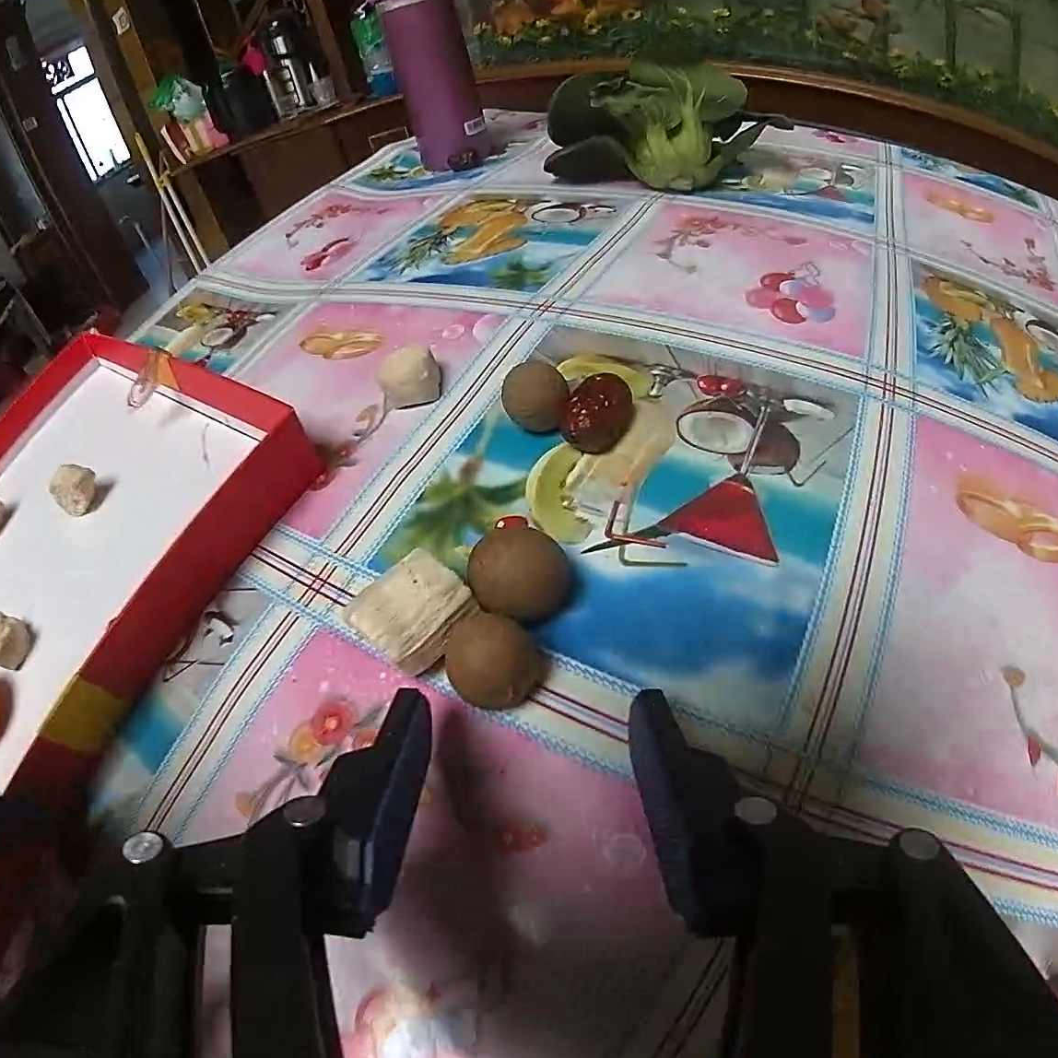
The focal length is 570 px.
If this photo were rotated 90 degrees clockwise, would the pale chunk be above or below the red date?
Above.
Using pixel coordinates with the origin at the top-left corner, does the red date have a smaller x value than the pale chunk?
No.
